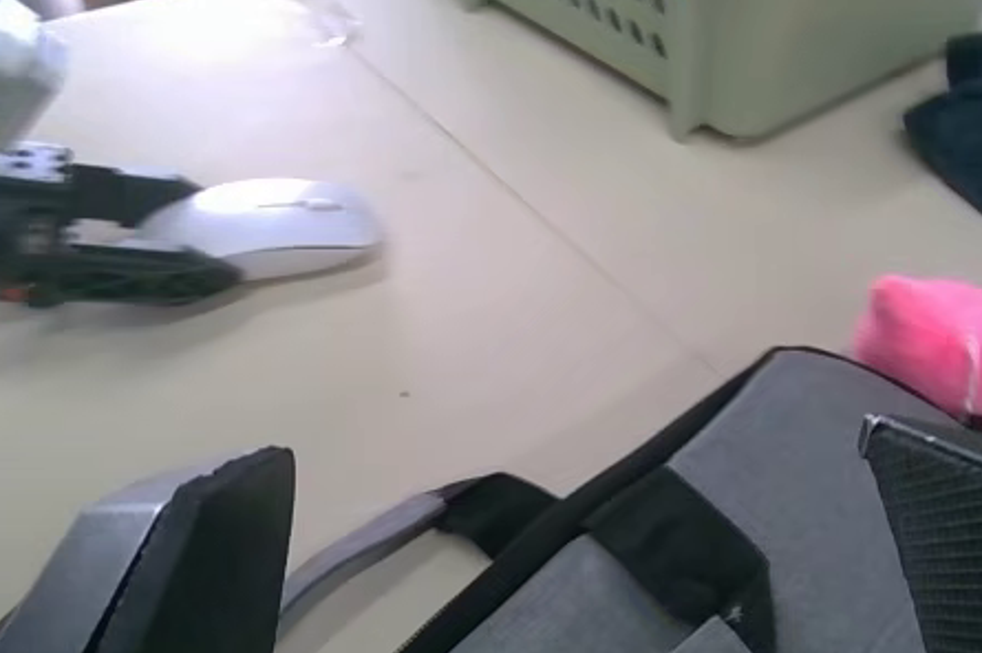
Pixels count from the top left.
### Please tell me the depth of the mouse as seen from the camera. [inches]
16.0 inches

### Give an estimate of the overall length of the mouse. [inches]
4.3 inches

